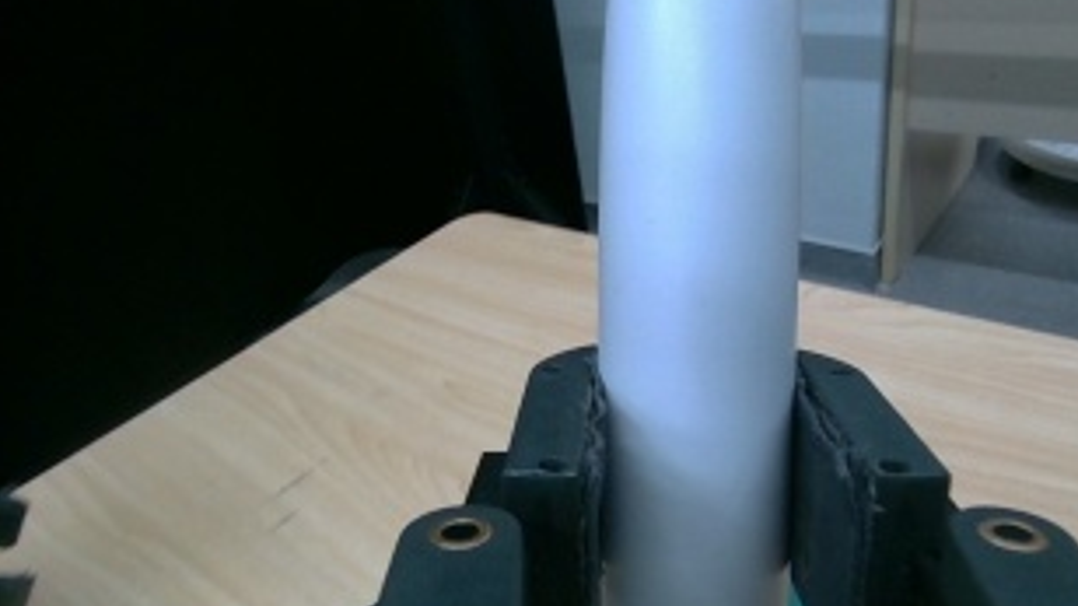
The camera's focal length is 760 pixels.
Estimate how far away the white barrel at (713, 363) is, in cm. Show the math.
True span ≈ 2.3 cm
Edges: (601, 362), (794, 365)
Span in the image = √((794 - 601)² + (365 - 362)²) = 193 px
Depth = focal length · true span / span in the image = 760 · 2.3 / 193 = 9.1 cm
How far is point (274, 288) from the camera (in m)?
1.180
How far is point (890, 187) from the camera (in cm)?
145.5
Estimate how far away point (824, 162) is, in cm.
150.5
